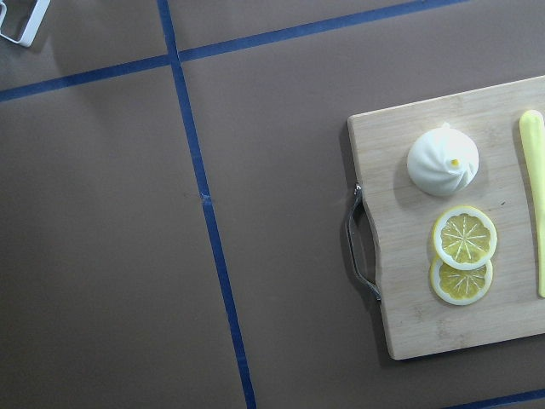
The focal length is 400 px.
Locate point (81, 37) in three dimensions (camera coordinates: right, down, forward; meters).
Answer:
(-0.179, -0.159, 0.370)

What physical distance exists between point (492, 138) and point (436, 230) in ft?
0.323

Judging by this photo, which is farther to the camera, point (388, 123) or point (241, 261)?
point (241, 261)

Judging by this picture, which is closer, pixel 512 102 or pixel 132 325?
pixel 512 102

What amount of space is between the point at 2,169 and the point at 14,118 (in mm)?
52

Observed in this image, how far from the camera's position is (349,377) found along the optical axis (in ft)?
1.310

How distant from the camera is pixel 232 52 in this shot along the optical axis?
369 mm

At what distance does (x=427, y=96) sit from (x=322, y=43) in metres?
0.110

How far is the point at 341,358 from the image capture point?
1.304 ft

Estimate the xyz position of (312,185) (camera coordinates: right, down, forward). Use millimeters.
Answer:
(38, -21, 381)

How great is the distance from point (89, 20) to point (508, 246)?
44.6 cm

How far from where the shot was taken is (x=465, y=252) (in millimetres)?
366

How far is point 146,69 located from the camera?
0.372 metres

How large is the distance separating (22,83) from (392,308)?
1.355ft

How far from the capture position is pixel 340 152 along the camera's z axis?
37.7cm

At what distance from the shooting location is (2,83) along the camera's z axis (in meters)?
0.375

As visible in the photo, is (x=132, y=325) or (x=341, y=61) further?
(x=132, y=325)

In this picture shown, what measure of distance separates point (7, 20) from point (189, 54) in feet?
0.563

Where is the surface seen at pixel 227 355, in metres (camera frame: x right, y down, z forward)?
(-0.045, 0.150, 0.399)

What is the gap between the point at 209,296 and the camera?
1.291 ft

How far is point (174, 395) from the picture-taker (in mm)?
404
